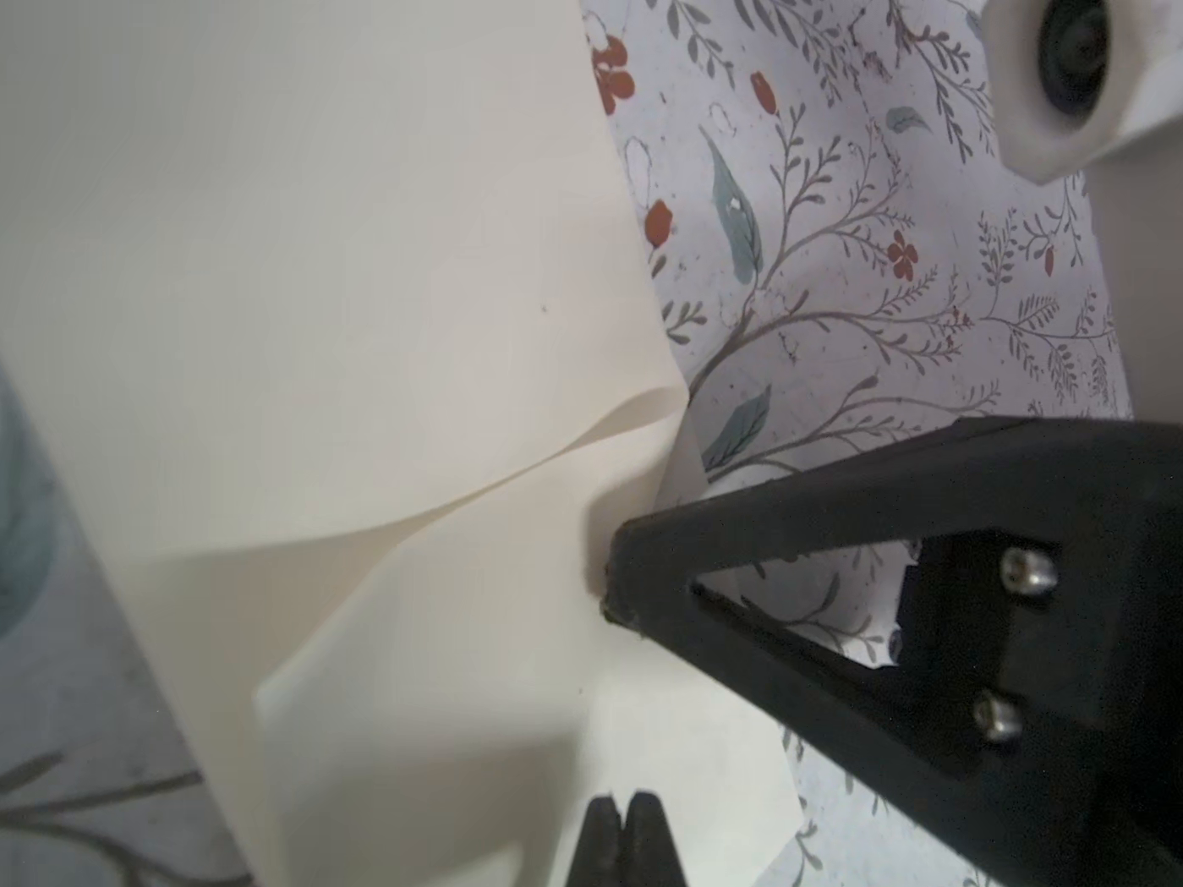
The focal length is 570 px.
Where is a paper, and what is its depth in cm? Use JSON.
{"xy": [284, 223], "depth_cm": 8.2}
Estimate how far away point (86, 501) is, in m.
0.071
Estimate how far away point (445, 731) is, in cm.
9.4
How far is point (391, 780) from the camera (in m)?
0.090
